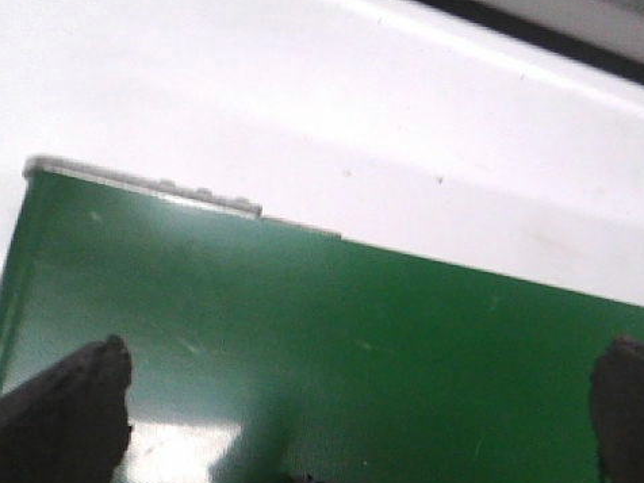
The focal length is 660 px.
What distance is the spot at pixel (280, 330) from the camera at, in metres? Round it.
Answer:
Approximately 0.24m
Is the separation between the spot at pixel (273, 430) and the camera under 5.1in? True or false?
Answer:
False
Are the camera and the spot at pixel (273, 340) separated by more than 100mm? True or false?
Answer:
True
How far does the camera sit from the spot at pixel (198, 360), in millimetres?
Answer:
Approximately 228mm
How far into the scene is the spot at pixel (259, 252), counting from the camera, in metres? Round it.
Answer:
Approximately 0.24m
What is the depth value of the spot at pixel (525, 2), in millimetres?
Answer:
Approximately 380mm
